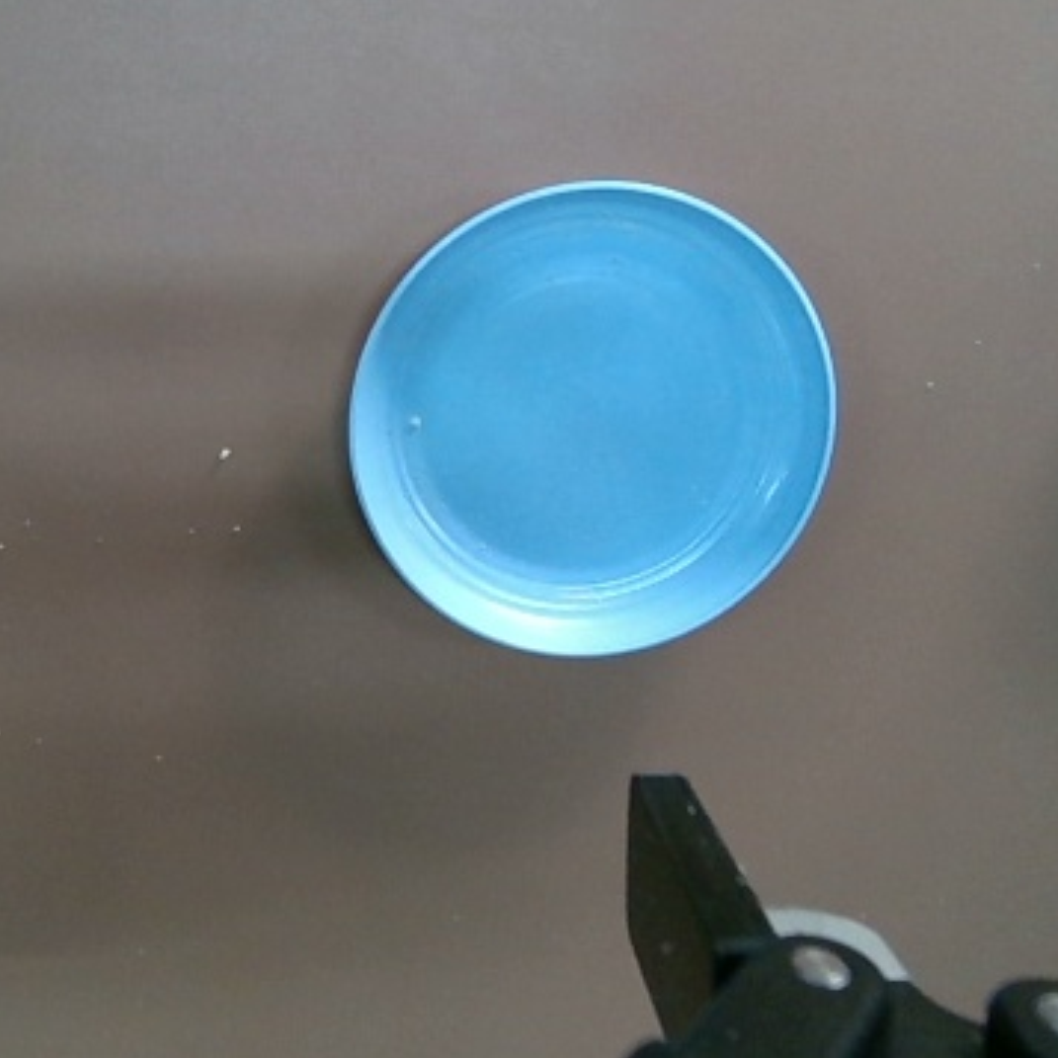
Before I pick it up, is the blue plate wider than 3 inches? yes
